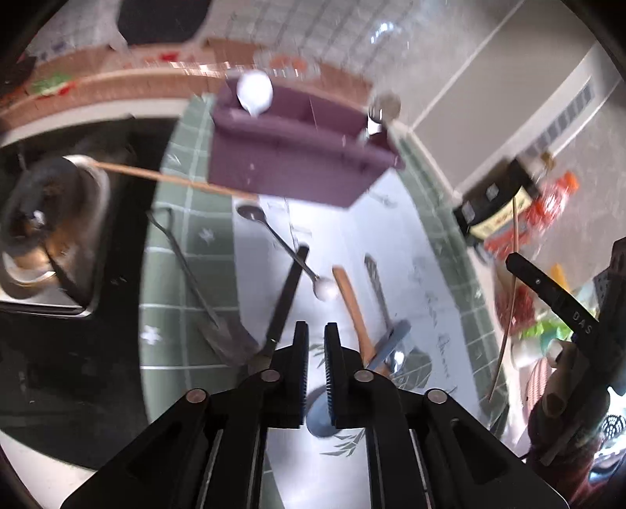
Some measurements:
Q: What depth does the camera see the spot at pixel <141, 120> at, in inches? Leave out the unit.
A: 9.0
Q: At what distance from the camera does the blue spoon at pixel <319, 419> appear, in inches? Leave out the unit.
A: 6.9
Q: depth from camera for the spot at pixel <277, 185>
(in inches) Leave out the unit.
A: 9.7
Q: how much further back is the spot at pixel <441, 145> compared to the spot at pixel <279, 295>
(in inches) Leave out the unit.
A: 7.4
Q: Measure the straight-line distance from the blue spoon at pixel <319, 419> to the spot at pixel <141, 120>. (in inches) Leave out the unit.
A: 16.7
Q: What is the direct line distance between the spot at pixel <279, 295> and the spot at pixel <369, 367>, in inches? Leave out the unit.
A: 4.3
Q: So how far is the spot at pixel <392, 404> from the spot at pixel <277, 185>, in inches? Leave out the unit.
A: 9.2
